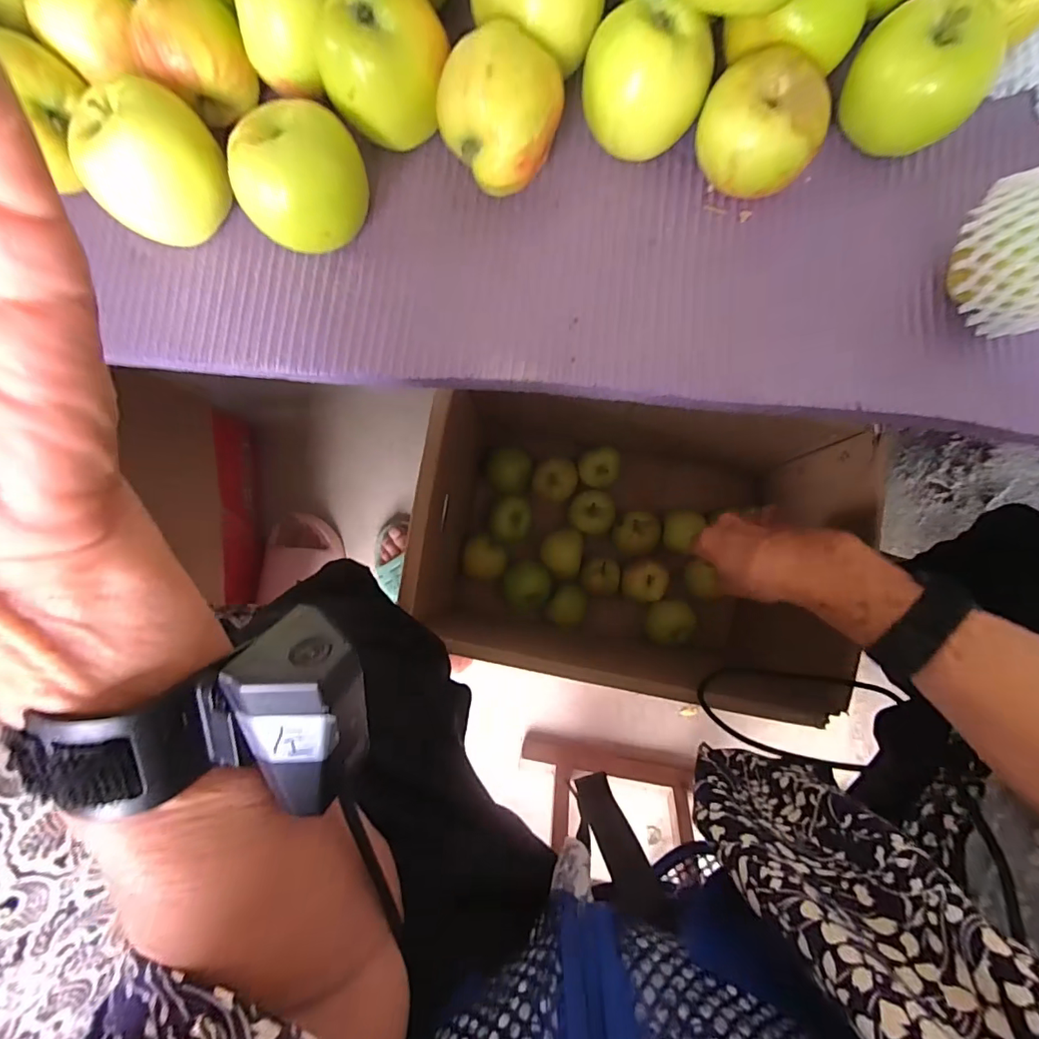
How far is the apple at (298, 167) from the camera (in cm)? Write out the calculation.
Endpoints: (300, 99), (300, 254)
Real size ~ 8.3 cm
Size in pixels = 254 - 99 = 155 px
Focal length ~ 480 px
Depth = focal length * real size / size in pixels = 480 * 8.3 / 155 = 25.7 cm
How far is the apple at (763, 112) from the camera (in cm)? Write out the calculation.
Endpoints: (763, 47), (763, 198)
Real size ~ 7.8 cm
Size in pixels = 198 - 47 = 151 px
Depth = focal length * real size / size in pixels = 480 * 7.8 / 151 = 24.8 cm
